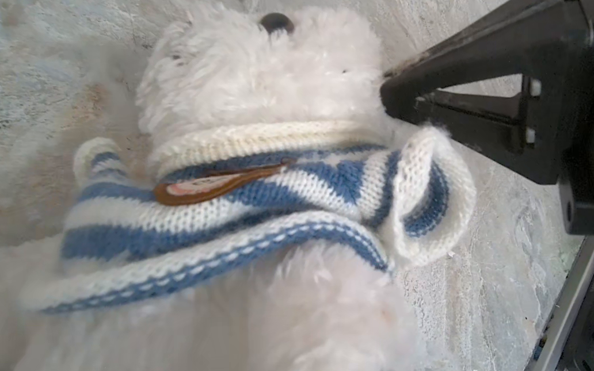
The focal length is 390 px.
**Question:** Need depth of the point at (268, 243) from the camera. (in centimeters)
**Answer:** Depth: 9.4 centimeters.

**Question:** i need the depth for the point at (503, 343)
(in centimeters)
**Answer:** Roughly 29.0 centimeters.

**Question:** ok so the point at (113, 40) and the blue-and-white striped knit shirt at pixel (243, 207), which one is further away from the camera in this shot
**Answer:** My answer is the point at (113, 40).

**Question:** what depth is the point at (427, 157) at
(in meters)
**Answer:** 0.109 meters.

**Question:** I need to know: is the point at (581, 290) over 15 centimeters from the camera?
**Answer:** Yes

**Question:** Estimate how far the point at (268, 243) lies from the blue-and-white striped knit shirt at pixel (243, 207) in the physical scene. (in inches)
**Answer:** I get 0.5 inches.

